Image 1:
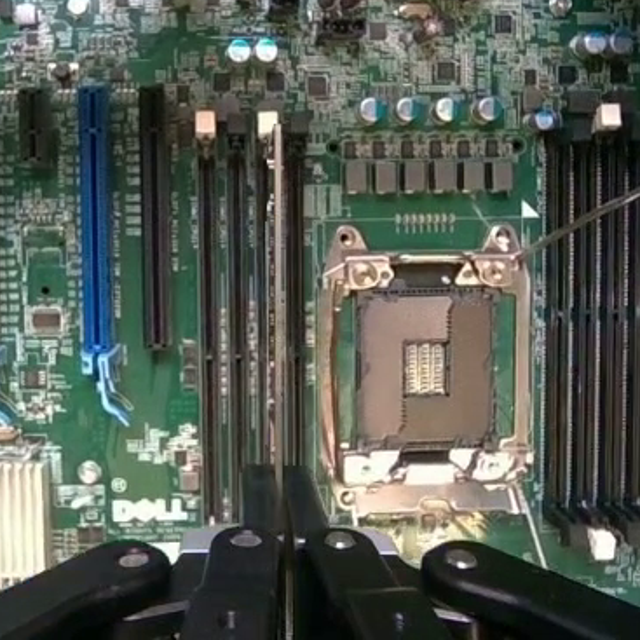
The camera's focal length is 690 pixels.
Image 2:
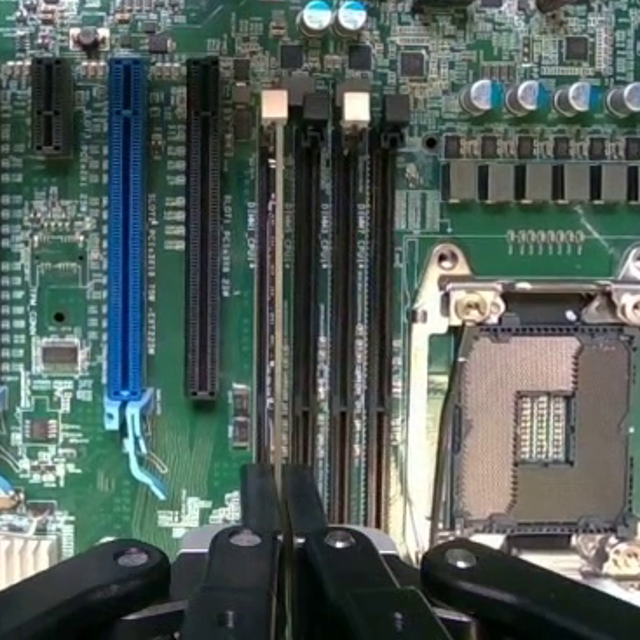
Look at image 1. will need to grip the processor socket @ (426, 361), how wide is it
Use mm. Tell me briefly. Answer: Best guess: 78 millimetres.
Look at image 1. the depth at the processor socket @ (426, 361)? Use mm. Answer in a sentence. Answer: The processor socket @ (426, 361) sits about 247 millimetres away.
